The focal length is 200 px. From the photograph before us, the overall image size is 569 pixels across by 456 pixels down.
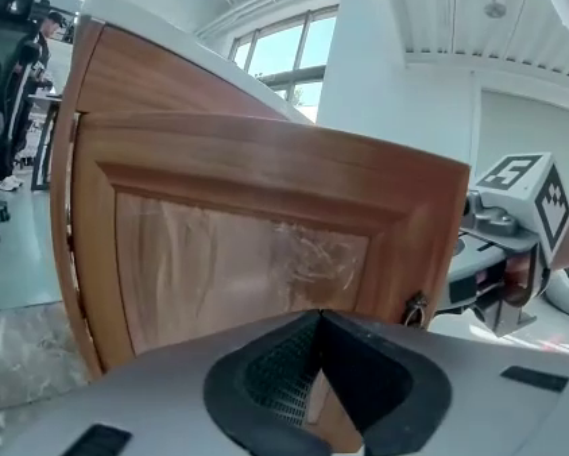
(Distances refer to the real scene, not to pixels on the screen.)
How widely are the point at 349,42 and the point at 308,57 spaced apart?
3.961 feet

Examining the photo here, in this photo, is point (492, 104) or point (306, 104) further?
point (306, 104)

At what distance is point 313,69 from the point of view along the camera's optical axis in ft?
11.61

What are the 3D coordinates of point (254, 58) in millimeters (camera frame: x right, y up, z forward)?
(-989, 4595, 4604)

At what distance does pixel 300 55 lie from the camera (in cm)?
372.6

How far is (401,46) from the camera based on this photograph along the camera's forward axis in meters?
1.86

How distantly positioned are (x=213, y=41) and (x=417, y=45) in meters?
6.47

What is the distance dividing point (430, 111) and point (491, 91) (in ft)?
3.56

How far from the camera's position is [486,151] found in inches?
75.21

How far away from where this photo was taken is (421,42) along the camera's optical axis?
1836 millimetres

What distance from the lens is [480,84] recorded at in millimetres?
1705

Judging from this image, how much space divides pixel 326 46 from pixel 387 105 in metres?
2.27

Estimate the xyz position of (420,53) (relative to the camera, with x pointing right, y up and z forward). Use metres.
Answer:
(1.953, 2.631, 2.016)

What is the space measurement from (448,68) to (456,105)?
2.065 ft

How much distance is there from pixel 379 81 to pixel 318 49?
197.6 cm

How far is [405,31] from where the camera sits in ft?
5.79

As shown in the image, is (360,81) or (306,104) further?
(306,104)

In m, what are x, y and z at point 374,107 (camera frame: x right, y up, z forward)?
(1.361, 1.892, 2.673)

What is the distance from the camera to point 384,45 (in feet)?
7.78

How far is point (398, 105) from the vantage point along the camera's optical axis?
2.46 metres
